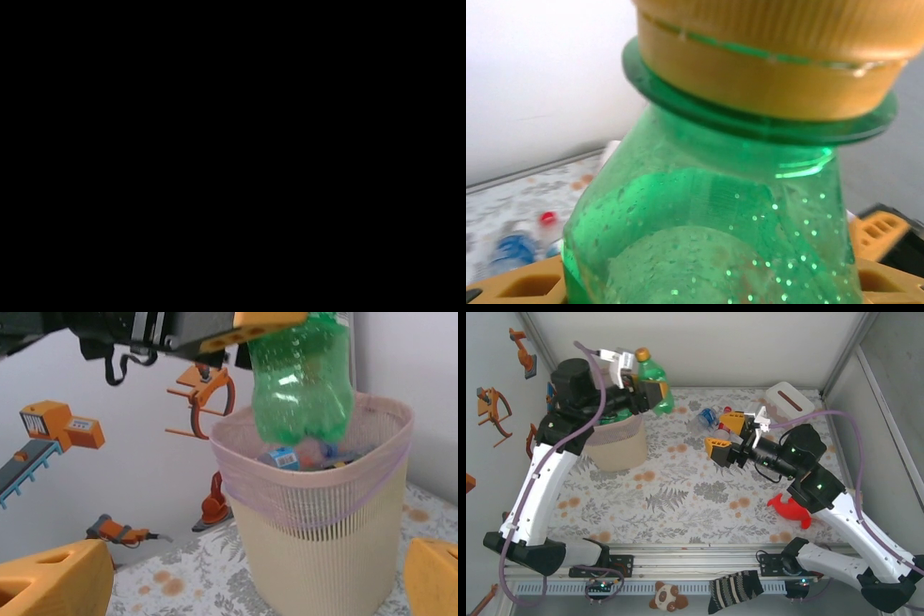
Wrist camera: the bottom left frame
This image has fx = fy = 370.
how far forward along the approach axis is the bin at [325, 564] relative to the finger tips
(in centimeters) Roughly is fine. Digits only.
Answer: 27
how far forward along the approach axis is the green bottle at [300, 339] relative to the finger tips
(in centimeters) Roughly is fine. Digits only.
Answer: 14
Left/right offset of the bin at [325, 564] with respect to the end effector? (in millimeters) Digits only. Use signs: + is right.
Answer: +87
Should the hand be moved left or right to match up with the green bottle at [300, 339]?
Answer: right
